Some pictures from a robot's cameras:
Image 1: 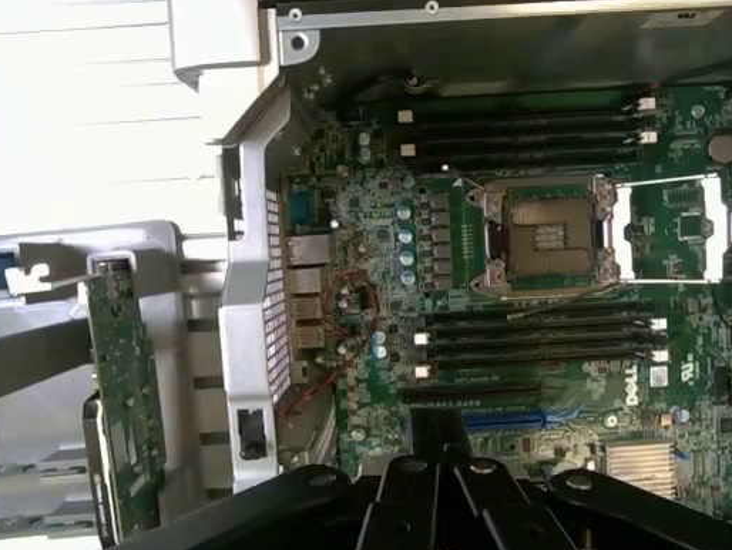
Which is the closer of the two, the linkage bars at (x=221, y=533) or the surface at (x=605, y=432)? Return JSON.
{"value": "linkage bars at (x=221, y=533)"}
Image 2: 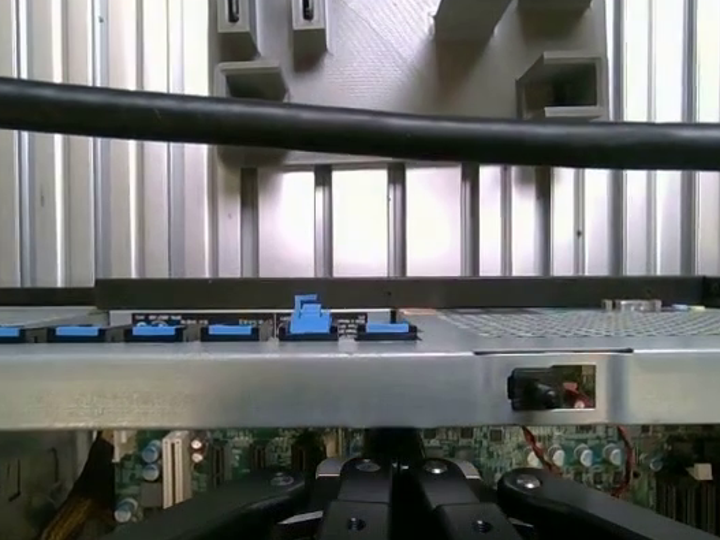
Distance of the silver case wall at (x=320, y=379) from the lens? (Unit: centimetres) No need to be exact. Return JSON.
{"value_cm": 12}
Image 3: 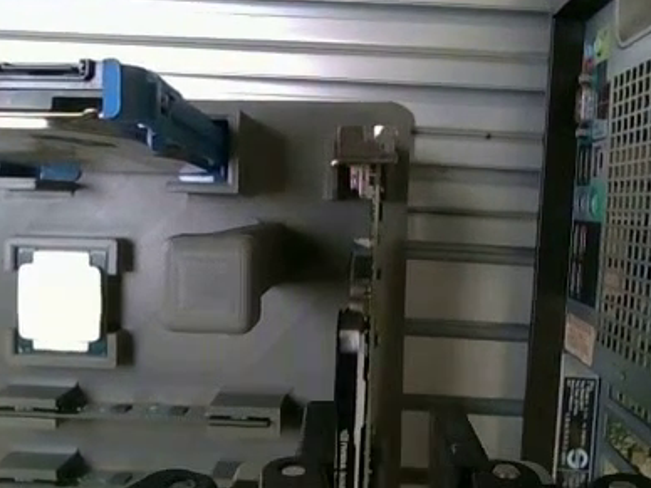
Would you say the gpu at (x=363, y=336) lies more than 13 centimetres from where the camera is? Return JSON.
{"value": true}
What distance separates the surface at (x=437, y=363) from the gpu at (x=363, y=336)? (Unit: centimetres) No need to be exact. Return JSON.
{"value_cm": 9}
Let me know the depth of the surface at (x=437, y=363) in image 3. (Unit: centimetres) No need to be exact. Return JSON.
{"value_cm": 34}
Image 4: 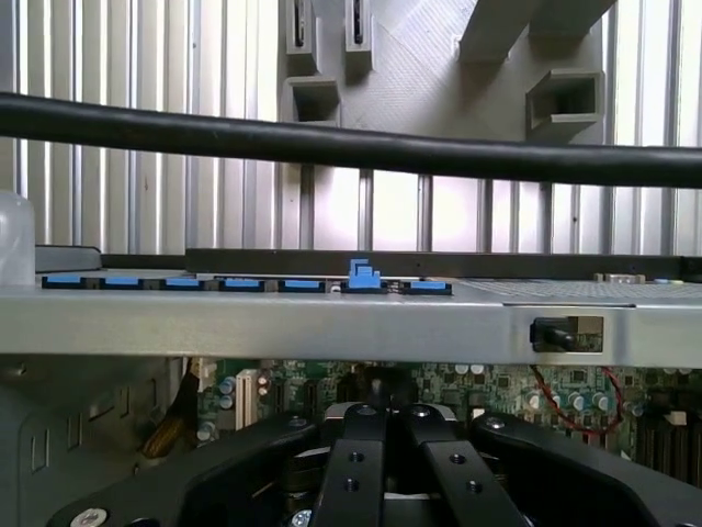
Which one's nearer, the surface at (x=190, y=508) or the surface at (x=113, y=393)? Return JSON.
{"value": "surface at (x=190, y=508)"}
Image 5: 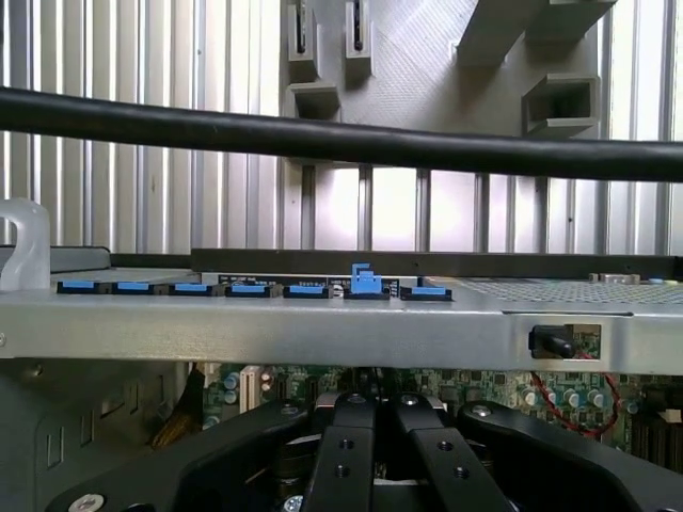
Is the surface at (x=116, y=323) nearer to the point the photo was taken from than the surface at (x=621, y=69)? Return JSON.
{"value": true}
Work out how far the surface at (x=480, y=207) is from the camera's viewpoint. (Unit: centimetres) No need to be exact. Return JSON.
{"value_cm": 28}
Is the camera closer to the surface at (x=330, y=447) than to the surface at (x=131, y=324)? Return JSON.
{"value": true}
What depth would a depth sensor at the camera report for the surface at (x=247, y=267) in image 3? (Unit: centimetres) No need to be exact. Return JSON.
{"value_cm": 20}
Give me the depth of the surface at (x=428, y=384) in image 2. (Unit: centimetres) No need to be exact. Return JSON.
{"value_cm": 12}
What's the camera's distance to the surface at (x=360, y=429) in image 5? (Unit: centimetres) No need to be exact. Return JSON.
{"value_cm": 10}
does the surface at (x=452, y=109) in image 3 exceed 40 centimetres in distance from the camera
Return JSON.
{"value": false}
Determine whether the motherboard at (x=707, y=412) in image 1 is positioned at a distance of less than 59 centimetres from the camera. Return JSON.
{"value": true}
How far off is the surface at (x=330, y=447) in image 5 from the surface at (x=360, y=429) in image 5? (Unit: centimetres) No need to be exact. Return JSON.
{"value_cm": 1}
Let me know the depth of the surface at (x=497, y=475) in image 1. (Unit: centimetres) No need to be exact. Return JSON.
{"value_cm": 11}
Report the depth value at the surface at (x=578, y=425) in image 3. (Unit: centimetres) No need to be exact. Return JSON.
{"value_cm": 32}
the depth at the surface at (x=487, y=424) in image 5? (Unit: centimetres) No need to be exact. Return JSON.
{"value_cm": 10}
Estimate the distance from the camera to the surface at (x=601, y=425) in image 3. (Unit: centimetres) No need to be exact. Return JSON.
{"value_cm": 31}
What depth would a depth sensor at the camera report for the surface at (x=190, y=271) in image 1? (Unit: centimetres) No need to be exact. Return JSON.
{"value_cm": 39}
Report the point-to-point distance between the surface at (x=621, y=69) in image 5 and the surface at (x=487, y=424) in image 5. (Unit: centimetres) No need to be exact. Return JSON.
{"value_cm": 29}
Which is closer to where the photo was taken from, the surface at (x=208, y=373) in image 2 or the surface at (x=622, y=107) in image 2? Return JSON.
{"value": "surface at (x=208, y=373) in image 2"}
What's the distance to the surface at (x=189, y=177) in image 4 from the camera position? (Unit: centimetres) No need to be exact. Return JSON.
{"value_cm": 29}
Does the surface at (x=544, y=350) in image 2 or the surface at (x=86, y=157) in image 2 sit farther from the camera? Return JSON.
{"value": "surface at (x=86, y=157) in image 2"}
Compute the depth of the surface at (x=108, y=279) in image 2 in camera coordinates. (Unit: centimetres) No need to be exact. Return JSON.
{"value_cm": 27}
